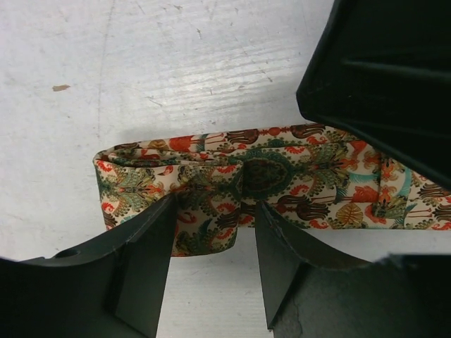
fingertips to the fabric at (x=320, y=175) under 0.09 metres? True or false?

true

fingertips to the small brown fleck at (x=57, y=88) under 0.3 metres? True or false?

true

